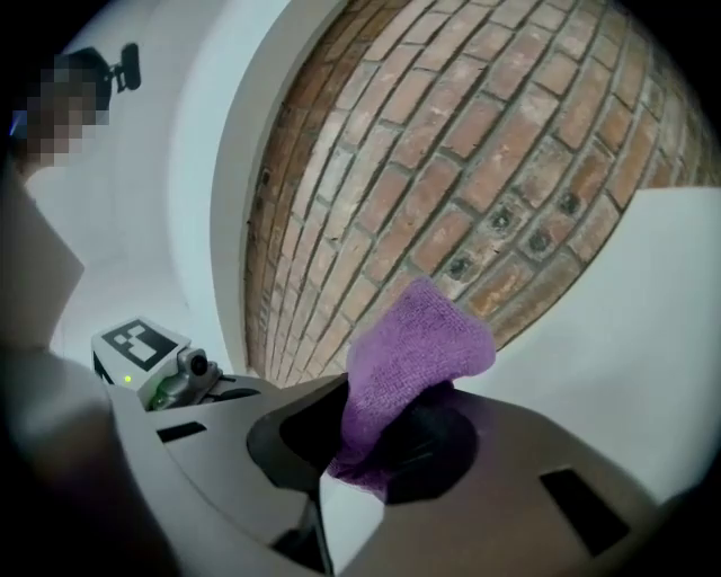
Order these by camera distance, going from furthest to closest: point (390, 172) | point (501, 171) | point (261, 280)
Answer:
1. point (261, 280)
2. point (390, 172)
3. point (501, 171)

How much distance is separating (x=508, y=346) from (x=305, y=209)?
490mm

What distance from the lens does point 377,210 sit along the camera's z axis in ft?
0.913

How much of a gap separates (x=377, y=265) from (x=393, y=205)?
4.33 inches

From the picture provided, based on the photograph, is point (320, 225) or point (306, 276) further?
point (306, 276)

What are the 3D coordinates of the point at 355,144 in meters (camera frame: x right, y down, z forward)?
(-0.019, -0.269, 0.252)

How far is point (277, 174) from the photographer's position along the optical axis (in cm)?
36.0

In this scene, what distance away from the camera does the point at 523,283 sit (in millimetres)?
201

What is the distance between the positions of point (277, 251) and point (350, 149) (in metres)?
0.334

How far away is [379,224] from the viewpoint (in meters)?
0.286

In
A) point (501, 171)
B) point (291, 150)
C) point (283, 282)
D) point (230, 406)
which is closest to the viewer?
point (230, 406)

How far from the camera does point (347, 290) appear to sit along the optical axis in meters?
0.371

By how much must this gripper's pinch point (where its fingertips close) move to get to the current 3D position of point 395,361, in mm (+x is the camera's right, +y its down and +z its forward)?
(20, -23, -37)

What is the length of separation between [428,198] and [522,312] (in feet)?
0.766

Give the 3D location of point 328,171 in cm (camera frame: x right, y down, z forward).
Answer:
(-7.5, -24.2, 29.6)

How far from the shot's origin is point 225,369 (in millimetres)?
911

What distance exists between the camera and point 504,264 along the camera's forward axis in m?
0.210

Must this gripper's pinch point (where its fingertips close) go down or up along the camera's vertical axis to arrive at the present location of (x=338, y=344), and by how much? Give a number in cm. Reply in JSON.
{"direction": "down", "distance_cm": 9.1}

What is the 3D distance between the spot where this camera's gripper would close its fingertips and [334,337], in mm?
361

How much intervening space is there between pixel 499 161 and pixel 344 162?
26.1 centimetres

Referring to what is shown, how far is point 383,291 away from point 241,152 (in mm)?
470

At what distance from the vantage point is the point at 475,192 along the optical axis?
19.7cm

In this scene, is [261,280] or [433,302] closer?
[433,302]

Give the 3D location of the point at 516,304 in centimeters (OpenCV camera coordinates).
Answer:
(23.6, 2.0, 21.5)

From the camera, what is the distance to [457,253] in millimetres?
240

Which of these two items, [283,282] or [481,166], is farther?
[283,282]

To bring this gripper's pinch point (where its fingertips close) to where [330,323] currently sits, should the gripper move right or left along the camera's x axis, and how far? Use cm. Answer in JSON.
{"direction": "left", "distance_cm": 8.6}
